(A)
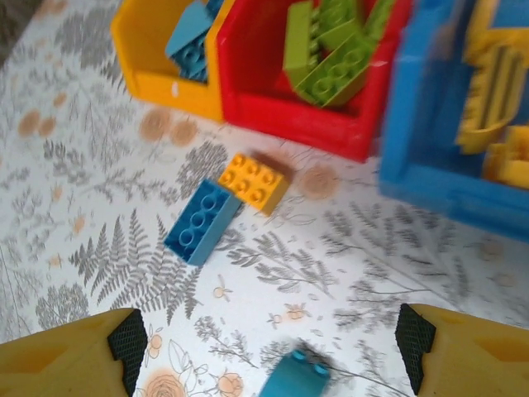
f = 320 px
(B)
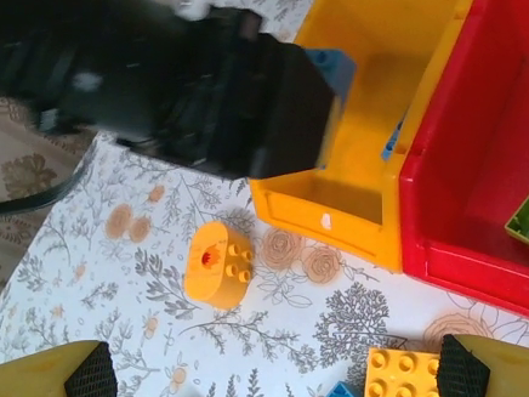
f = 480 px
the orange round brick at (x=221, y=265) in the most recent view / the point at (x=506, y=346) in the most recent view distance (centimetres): 28.1
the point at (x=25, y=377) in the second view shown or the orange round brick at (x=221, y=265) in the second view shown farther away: orange round brick at (x=221, y=265) in the second view shown
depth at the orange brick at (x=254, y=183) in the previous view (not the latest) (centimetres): 24.9
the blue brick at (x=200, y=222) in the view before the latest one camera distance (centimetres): 26.2
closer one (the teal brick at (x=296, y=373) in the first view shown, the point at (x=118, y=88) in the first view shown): teal brick at (x=296, y=373) in the first view shown
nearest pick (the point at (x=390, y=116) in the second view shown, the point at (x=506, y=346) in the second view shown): point at (x=506, y=346) in the second view shown
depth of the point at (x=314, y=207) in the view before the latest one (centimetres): 24.6
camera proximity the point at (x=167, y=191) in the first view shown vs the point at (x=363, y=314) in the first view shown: point at (x=363, y=314) in the first view shown
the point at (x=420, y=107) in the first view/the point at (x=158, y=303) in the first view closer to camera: point at (x=420, y=107) in the first view
